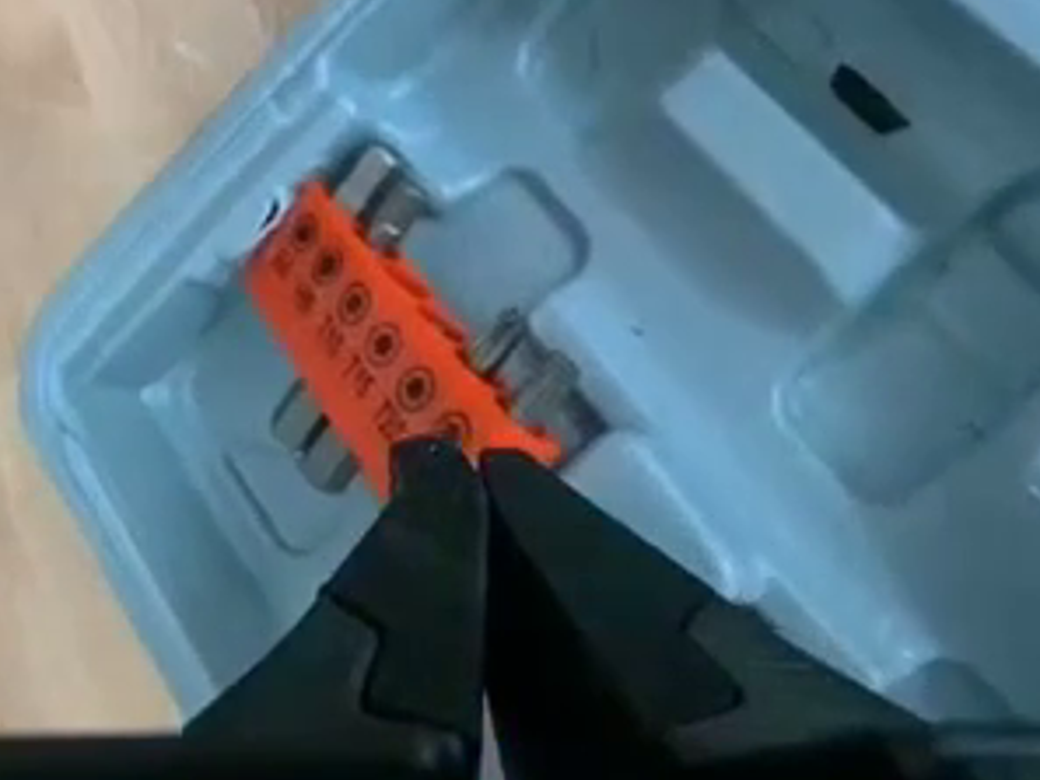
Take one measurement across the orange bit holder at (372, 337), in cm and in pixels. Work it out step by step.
Physical size ≈ 1.9 cm
Edge pixels: (320, 410), (443, 311)
Size in the image = √((443 - 320)² + (410 - 311)²) = 158 px
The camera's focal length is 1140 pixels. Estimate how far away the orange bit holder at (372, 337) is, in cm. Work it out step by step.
Depth = focal length · physical size / size in the image = 1140 · 1.9 / 158 = 13.7 cm
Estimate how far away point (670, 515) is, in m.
0.121
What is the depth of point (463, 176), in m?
0.150
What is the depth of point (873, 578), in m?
0.121
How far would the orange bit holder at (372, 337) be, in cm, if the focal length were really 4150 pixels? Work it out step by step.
Depth = focal length · physical size / size in the image = 4150 · 1.9 / 158 = 49.9 cm
